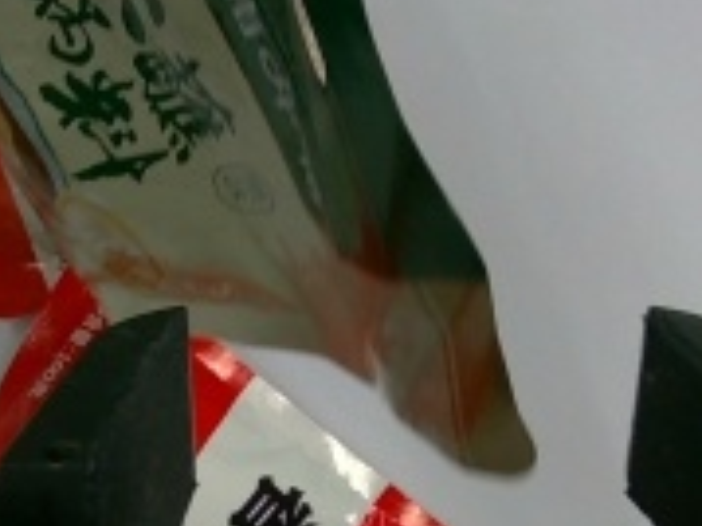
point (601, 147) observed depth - 14.1 inches
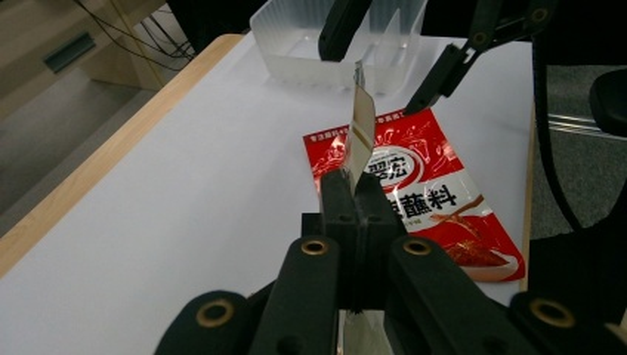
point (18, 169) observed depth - 56.8 inches
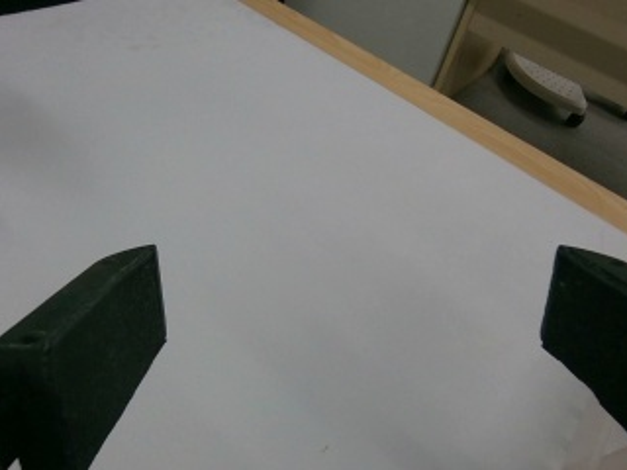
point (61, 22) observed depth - 18.3 inches
